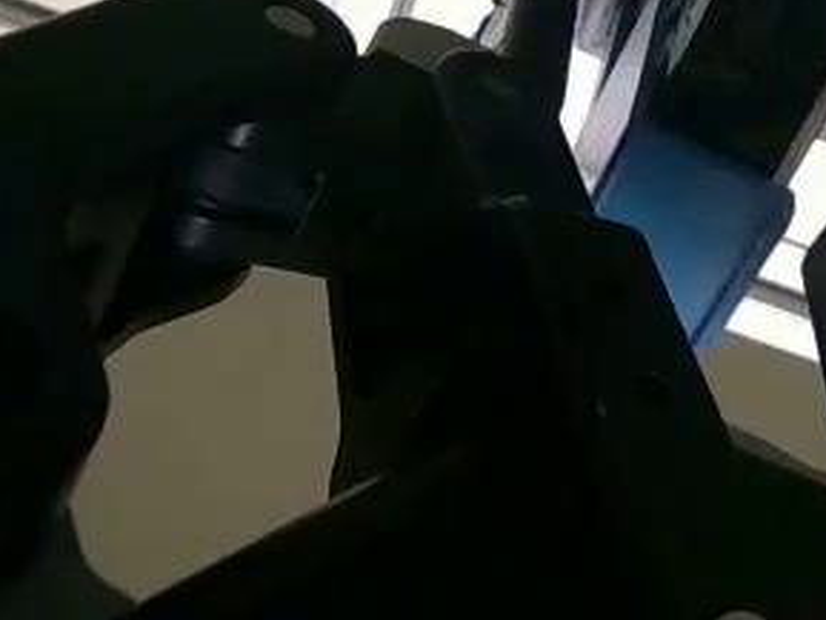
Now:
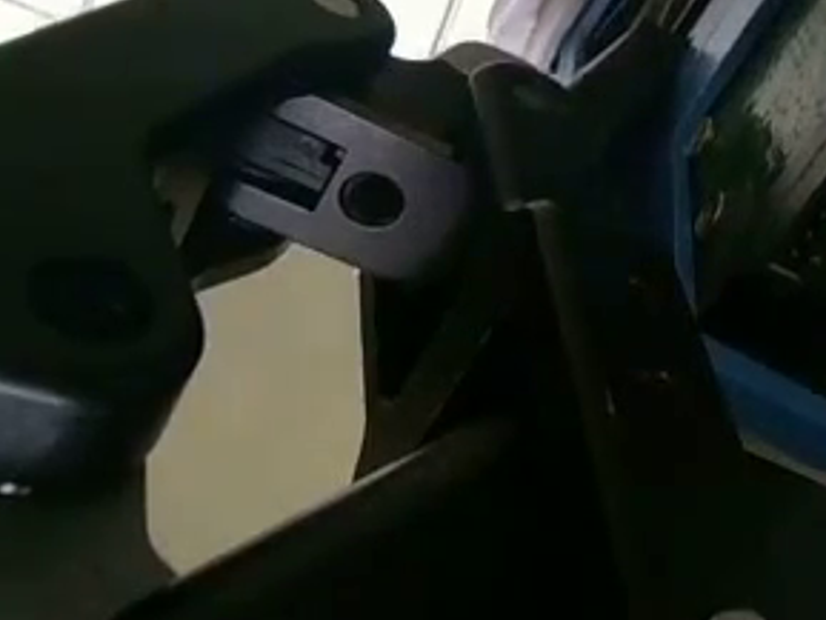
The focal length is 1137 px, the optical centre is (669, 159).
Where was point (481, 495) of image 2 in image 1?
on the gripper
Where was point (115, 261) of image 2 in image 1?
on the gripper
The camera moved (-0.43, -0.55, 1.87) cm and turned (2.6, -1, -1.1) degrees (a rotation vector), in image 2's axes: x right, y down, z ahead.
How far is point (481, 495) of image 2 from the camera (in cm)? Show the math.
Same point in image 1: it moves with the camera, so can't triangulate
Depth ≈ 7.7 cm
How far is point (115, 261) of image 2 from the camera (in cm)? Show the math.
Same point in image 1: it moves with the camera, so can't triangulate
Depth ≈ 7.4 cm
